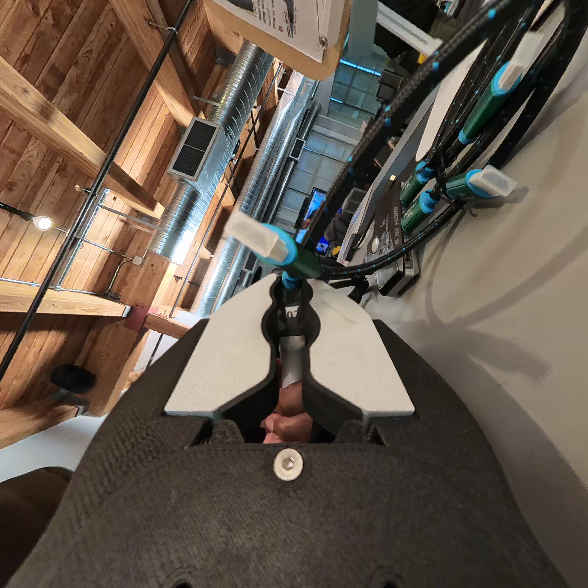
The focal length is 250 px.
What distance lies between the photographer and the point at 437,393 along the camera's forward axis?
6.8 cm

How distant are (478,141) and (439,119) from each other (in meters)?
0.191

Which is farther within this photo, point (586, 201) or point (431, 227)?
point (431, 227)

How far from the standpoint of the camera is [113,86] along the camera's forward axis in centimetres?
224.1

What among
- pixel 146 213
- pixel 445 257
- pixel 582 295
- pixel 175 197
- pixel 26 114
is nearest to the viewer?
pixel 582 295

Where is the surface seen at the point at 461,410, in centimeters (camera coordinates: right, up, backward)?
(4.3, -3.0, -6.4)

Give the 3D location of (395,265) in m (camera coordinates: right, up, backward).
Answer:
(0.081, 0.022, -0.197)

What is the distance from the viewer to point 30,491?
248 millimetres

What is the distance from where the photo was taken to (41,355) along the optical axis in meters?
2.534

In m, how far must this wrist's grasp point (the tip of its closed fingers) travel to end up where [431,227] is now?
0.102

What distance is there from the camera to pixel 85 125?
2.132 meters

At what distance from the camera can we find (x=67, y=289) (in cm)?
254.5

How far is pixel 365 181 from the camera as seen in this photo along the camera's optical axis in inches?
92.38

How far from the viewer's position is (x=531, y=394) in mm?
80

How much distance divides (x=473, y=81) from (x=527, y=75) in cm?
9.3

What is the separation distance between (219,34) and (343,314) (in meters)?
4.664

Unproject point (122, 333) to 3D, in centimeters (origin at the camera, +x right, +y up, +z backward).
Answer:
(-214.4, -48.7, -307.5)

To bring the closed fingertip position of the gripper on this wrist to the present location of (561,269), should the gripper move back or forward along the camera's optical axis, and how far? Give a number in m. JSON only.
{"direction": "back", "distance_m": 0.060}

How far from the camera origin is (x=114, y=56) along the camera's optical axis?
2.160m

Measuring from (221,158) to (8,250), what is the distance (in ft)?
6.753

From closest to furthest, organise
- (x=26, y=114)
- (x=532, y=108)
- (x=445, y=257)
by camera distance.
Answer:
(x=532, y=108), (x=445, y=257), (x=26, y=114)

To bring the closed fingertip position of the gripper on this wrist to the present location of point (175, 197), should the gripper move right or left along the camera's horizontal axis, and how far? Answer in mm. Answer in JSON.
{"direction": "left", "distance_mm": 1266}

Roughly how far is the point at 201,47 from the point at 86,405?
4594 millimetres

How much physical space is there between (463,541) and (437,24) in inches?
155.91

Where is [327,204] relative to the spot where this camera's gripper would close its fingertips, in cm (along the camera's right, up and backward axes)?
(1.3, 2.3, 5.8)

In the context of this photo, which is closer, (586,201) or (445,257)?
(586,201)
